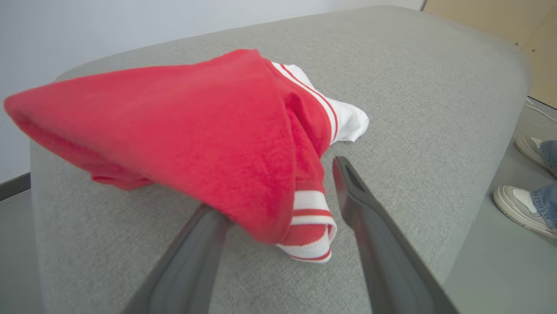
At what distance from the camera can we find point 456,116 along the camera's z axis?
261 mm

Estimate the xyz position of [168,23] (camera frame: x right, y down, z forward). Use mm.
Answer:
(-271, -364, 513)

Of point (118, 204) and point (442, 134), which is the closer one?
point (118, 204)

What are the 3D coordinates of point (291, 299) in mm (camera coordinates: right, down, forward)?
(7, 79, 135)

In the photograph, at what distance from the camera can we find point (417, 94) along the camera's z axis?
0.295 metres

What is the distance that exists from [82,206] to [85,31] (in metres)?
0.485

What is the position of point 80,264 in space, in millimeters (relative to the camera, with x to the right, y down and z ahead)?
(-139, 64, 145)

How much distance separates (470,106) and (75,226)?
17.37 inches

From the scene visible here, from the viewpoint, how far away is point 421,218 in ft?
0.565

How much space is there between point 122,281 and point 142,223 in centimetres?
4.1

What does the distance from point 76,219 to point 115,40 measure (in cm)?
50.5

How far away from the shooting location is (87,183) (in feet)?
0.606

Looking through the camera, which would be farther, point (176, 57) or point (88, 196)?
point (176, 57)

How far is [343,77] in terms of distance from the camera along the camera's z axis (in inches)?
11.79

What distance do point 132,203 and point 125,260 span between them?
0.045 meters

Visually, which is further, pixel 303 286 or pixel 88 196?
pixel 88 196

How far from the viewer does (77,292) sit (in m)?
0.134

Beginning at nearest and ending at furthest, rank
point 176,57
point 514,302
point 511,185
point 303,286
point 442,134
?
1. point 303,286
2. point 442,134
3. point 176,57
4. point 514,302
5. point 511,185

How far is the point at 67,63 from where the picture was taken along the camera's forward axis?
0.448 metres

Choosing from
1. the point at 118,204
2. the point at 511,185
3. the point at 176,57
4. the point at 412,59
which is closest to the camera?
the point at 118,204

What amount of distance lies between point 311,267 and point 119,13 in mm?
627

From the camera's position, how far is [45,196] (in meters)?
0.175

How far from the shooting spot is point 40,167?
0.193 meters
